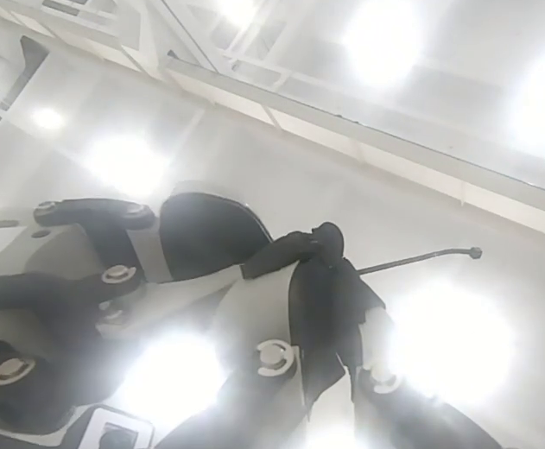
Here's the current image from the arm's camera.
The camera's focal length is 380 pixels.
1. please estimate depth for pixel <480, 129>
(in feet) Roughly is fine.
It's about 12 feet away.
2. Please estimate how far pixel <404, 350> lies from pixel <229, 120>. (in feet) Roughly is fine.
Estimated: 17 feet.
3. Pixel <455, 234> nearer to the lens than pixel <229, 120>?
yes
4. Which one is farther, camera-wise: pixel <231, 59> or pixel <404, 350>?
I'd go with pixel <231, 59>.
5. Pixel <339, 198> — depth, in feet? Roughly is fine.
It's roughly 15 feet from the lens.
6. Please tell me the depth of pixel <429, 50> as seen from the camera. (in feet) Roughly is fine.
About 14 feet.
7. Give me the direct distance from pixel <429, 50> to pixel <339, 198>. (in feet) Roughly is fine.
approx 6 feet
